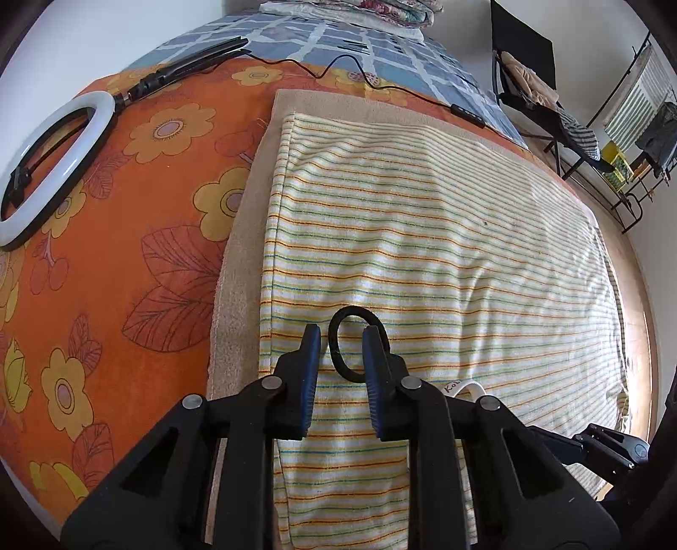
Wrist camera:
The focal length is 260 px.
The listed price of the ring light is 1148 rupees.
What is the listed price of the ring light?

1148 rupees

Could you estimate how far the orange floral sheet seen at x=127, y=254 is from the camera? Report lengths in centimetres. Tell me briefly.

About 14.2 centimeters from the camera.

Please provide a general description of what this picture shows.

A two-fingered gripper is positioned above a striped cloth laid over an orange floral sheet, with a ring-shaped light to the left and a black chair and a rack of clothes in the background.

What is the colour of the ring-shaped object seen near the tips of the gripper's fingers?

Black

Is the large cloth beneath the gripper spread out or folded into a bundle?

The cloth is spread out.

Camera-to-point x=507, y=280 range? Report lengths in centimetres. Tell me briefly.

Around 18.6 centimeters.

